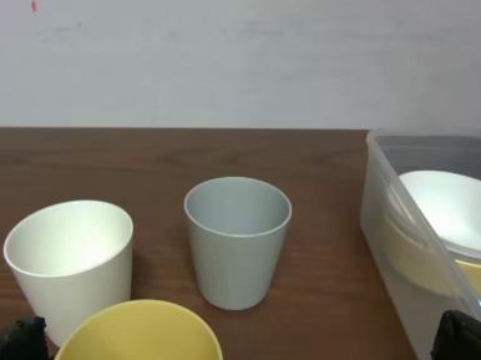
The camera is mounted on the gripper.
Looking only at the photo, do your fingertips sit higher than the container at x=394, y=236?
No.
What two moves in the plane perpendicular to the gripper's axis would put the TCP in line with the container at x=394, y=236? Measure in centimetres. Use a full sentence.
The in-plane displacement from the gripper axis to the container at x=394, y=236 amounts to 12.0 cm to the right and 9.0 cm down.
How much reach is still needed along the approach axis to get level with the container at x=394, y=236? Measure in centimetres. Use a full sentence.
The forward offset of the container at x=394, y=236 from the gripper's fingertips along the approach axis is 18.5 cm.
